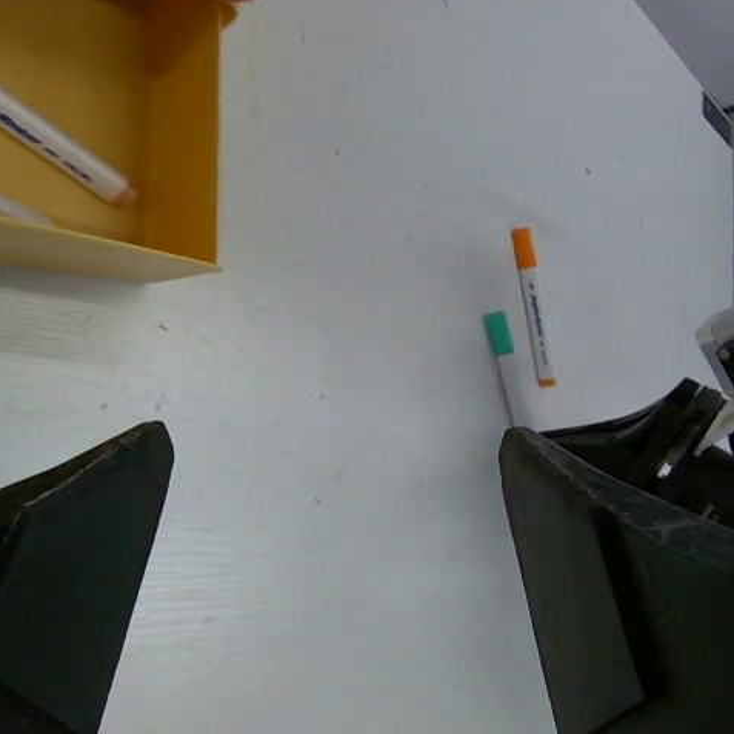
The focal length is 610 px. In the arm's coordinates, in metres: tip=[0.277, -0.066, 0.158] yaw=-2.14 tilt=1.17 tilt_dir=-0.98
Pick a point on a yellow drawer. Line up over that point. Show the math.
Yellow drawer: pixel (117, 68)
Where the gripper would land: (112, 438)
Offset right in the picture: about -0.012 m
Offset up in the picture: about 0.156 m
Picture right, in the arm's axes = (cos(yaw), sin(yaw)) = (cos(-2.14), sin(-2.14)) = (-0.539, -0.842)
Picture up, in the arm's axes = (-sin(yaw), cos(yaw)) = (0.842, -0.539)
Move = offset right * picture right + offset up * picture up = -0.012 * (-0.539, -0.842) + 0.156 * (0.842, -0.539) = (0.138, -0.074) m
Goal = tip + move = (0.277, -0.066) + (0.138, -0.074) = (0.415, -0.140) m
Length of the move = sqrt(0.138^2 + (-0.074)^2) = 0.157 m
Lined up before the move (within 0.02 m)? 0.157 >= 0.02, so no
